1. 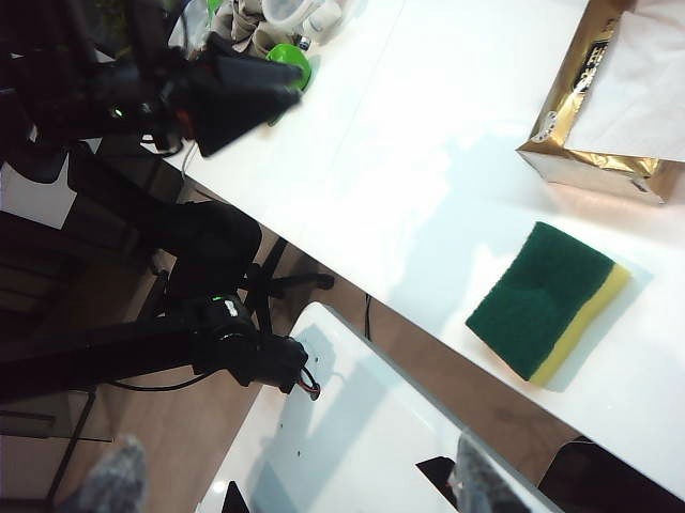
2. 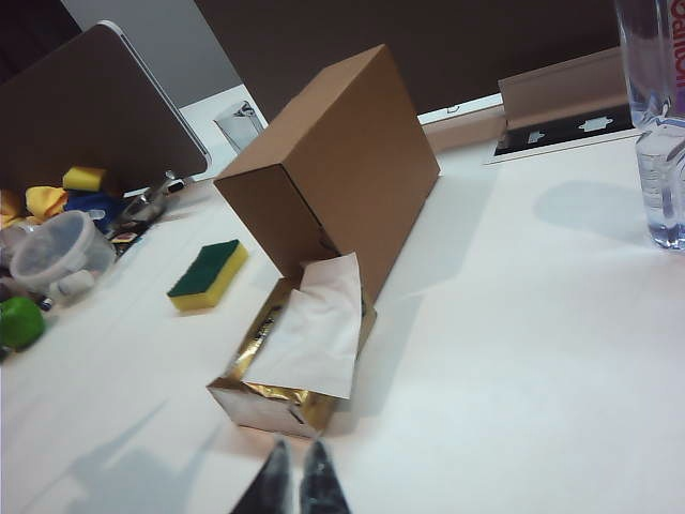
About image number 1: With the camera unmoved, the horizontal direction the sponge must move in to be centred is left.
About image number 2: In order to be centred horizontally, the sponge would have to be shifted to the right.
